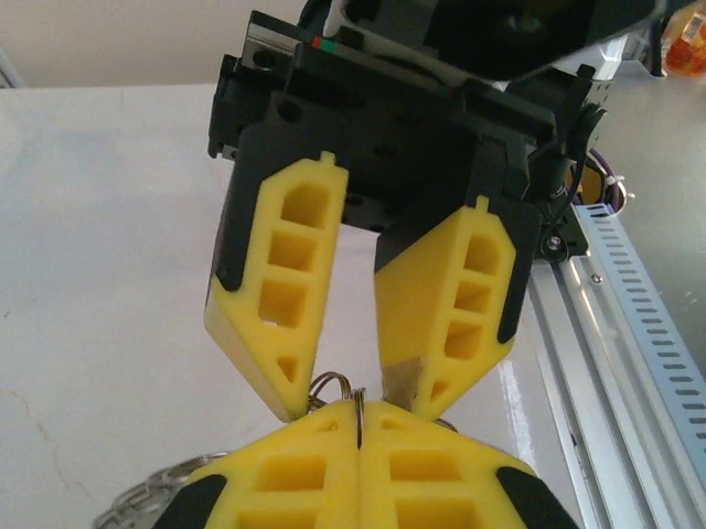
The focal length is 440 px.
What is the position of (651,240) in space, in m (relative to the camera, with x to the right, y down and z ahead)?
(0.306, -0.024, 0.441)

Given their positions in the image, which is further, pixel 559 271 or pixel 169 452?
pixel 559 271

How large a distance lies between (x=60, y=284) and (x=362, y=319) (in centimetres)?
29.7

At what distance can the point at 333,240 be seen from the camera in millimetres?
103

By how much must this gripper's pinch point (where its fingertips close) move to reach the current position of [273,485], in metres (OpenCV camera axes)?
(-0.014, 0.001, -0.025)

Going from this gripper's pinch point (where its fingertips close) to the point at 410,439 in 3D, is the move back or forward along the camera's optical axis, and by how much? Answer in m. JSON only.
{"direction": "back", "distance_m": 0.020}

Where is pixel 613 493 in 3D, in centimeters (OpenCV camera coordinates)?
(18.0, 15.9, 29.6)

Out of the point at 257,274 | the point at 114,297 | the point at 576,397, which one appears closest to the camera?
the point at 257,274

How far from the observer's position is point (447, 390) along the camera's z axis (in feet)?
0.367

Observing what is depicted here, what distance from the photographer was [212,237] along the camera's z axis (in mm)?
454

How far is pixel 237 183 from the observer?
0.096 metres

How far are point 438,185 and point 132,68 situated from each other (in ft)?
2.440

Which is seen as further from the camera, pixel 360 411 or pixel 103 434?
pixel 103 434

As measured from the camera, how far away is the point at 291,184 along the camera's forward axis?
0.330ft

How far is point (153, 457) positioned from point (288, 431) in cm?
29.9

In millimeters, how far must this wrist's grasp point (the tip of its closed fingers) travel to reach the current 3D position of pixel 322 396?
261

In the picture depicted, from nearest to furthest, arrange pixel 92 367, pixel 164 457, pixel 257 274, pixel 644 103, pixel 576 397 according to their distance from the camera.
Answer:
pixel 257 274
pixel 164 457
pixel 576 397
pixel 92 367
pixel 644 103

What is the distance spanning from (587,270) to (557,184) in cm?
9.4

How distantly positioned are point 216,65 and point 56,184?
1.044 feet

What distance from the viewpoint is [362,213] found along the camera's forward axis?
157 mm

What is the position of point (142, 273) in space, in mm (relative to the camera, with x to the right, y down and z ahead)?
(-208, 10, 427)

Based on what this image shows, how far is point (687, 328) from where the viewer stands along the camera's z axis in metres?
0.377

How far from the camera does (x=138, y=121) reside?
0.591 meters

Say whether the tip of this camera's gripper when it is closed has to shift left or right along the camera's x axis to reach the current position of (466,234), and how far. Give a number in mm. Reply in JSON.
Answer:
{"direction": "right", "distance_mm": 28}

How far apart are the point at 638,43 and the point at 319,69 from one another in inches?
29.42

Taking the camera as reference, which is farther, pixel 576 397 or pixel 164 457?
pixel 576 397

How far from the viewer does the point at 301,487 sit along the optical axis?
0.238 ft
